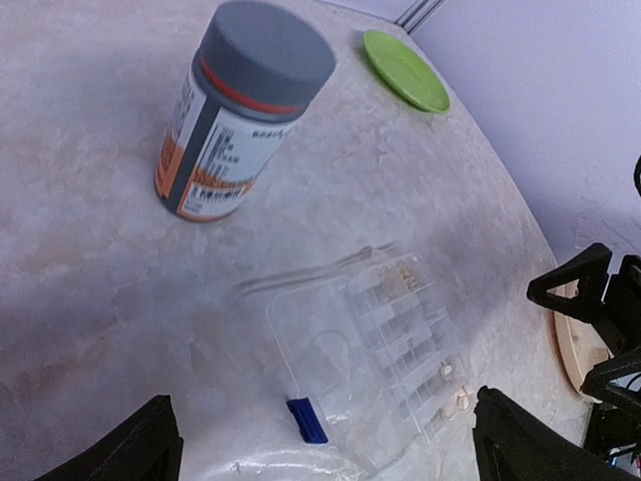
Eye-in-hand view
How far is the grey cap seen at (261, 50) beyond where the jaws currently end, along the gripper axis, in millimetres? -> 62
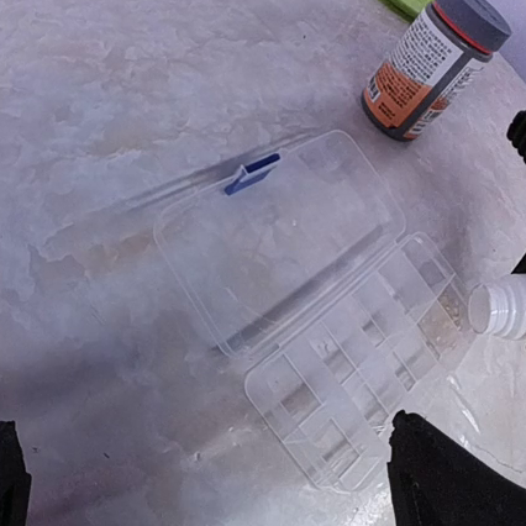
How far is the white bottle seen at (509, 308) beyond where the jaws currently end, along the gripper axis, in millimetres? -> 74
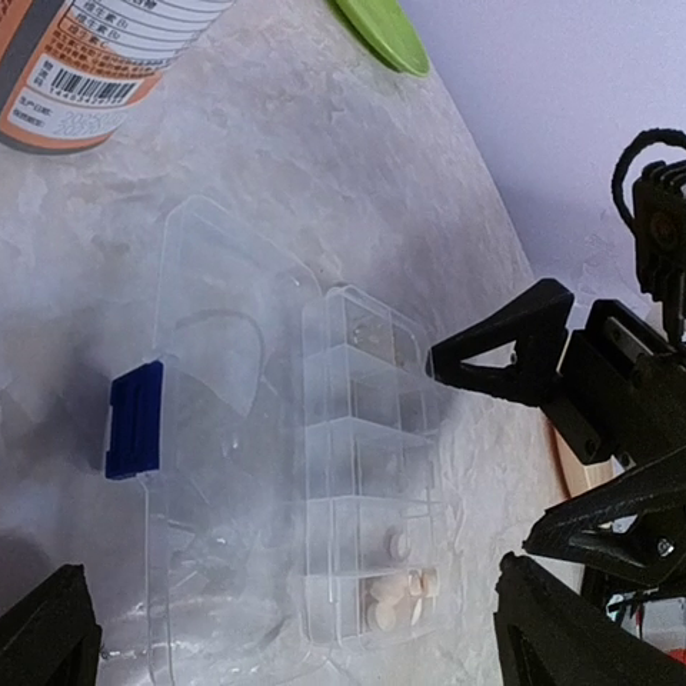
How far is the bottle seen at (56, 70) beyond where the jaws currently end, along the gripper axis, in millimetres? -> 49
